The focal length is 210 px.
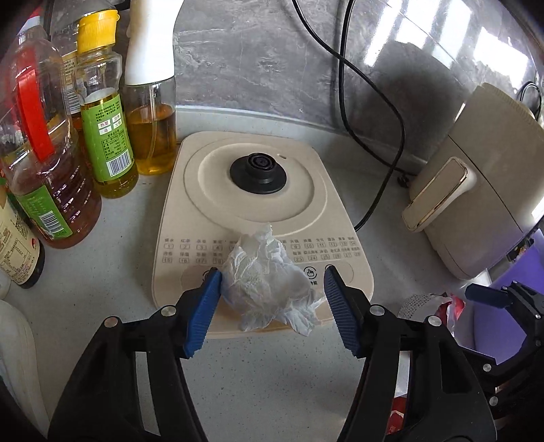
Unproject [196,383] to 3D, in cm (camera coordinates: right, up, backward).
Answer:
(-5.1, -11.2, -10.2)

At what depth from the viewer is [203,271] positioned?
0.130 m

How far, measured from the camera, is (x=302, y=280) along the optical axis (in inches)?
4.45

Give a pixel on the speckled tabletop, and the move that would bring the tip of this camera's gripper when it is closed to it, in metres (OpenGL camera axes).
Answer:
(265,384), offset (-0.004, -0.082, 0.018)

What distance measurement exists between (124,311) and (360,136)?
35.6cm

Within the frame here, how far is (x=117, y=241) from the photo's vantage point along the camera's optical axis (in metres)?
0.150

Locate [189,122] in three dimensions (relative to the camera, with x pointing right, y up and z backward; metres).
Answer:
(-0.104, 0.121, -0.230)

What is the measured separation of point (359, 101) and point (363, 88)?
0.021 metres

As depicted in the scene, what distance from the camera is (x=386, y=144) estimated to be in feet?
0.974

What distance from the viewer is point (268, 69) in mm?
201

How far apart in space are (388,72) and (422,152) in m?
0.183

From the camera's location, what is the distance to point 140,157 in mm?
186

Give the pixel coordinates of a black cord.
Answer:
(403,136)

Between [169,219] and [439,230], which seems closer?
[169,219]

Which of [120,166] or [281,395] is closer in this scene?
[281,395]

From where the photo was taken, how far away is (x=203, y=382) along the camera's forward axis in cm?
10.3

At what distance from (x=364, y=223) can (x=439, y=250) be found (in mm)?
138

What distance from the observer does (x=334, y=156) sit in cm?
28.8

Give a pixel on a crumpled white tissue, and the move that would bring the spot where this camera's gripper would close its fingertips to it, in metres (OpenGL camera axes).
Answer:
(264,275), offset (-0.004, 0.004, 0.020)

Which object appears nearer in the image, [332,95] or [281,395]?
[281,395]
